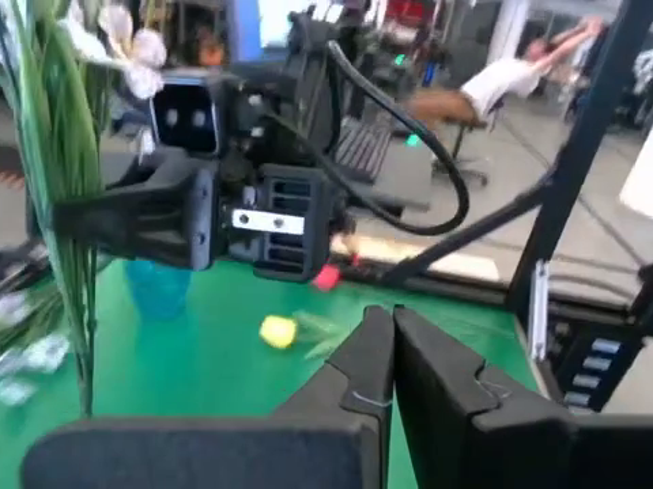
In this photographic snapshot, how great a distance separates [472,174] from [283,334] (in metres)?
3.811

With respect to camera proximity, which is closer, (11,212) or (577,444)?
(577,444)

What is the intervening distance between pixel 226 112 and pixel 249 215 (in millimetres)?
67

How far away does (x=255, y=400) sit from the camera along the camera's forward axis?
1.649ft

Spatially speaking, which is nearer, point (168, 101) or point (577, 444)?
point (577, 444)

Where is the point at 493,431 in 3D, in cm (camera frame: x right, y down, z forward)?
(1.9, 2.2, 5.0)

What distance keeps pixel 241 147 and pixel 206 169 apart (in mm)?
49

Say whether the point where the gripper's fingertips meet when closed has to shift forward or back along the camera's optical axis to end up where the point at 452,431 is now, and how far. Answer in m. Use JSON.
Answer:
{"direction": "back", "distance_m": 0.047}

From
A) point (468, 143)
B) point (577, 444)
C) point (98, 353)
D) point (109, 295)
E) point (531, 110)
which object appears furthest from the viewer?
point (531, 110)

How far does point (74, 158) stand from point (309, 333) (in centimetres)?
45.3

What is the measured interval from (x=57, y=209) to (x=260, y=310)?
47.1 cm

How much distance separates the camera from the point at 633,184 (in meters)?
3.743

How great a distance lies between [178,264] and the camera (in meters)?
0.238

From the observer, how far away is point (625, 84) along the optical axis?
0.553m

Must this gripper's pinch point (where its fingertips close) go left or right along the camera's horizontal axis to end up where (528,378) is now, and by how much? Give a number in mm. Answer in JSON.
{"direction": "right", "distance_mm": 267}

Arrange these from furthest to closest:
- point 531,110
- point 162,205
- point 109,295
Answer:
point 531,110 → point 109,295 → point 162,205

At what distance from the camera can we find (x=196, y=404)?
0.488 meters

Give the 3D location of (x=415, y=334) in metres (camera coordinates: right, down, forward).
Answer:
(0.018, 0.018, 0.087)

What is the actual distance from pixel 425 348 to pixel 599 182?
5.215 meters

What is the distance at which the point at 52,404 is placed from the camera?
46.7 centimetres

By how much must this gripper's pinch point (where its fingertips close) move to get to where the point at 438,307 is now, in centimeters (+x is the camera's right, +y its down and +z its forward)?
(16.9, 8.4, 60.8)

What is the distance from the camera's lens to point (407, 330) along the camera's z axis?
3.49 inches

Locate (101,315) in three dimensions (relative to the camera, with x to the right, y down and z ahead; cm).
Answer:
(-29.4, 9.4, 59.4)

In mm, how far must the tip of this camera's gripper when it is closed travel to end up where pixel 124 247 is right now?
154

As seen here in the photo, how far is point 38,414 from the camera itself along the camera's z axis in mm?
454

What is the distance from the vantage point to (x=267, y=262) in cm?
25.4

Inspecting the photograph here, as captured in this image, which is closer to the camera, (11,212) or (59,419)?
(59,419)
